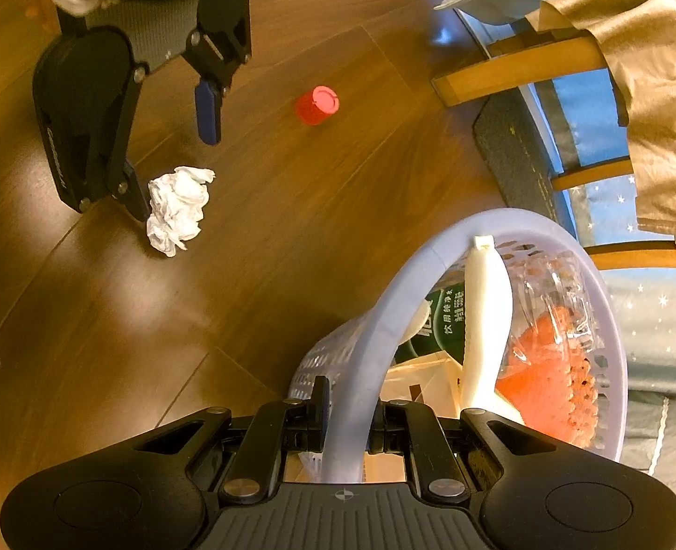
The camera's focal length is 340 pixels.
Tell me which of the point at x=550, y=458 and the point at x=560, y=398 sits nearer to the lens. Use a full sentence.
The point at x=550, y=458 and the point at x=560, y=398 differ in depth, and the closer of them is the point at x=550, y=458.
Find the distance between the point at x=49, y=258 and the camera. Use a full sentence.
The range from the camera to the point at x=49, y=258 is 181 millimetres.
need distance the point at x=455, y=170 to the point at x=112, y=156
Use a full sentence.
The distance separating the point at x=455, y=170 and the point at x=112, y=156 is roughly 466 millimetres.
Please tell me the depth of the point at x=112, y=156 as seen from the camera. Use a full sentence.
Looking through the camera, the point at x=112, y=156 is about 131 millimetres away.
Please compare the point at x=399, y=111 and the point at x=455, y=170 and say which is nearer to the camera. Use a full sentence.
In this photo, of the point at x=399, y=111 and the point at x=455, y=170, the one closer to the camera is the point at x=399, y=111.
